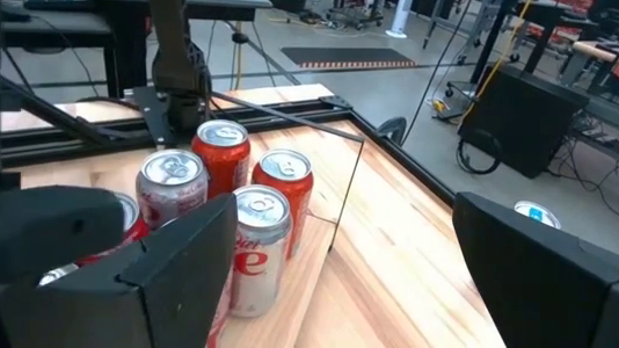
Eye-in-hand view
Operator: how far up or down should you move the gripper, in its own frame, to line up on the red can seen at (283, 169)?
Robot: Down: 10.6 centimetres
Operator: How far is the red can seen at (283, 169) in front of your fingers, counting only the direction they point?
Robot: ~25.2 centimetres
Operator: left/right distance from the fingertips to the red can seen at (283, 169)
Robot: Left: 4.3 centimetres
